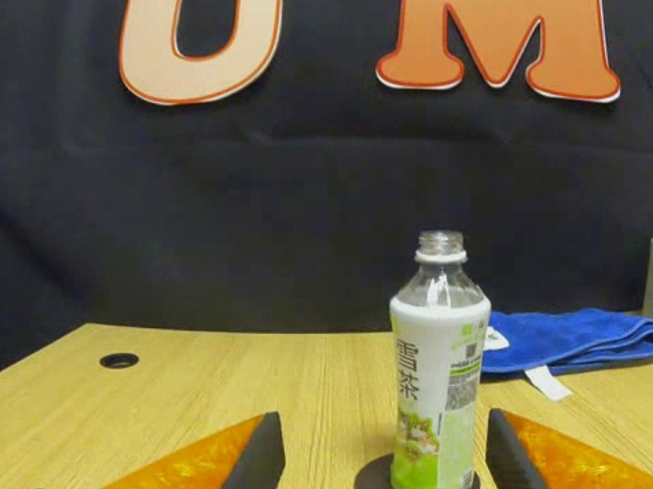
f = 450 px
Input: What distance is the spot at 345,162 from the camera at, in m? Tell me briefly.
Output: In this image, the depth of the spot at 345,162 is roughly 0.563 meters.
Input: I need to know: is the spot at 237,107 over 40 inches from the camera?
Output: No
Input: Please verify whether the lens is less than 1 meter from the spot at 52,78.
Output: Yes
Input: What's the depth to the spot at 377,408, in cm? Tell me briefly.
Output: The z-distance from the camera to the spot at 377,408 is 41.2 centimeters.
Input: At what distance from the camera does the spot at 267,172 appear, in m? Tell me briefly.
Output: The estimated depth of the spot at 267,172 from the camera is 0.574 meters.
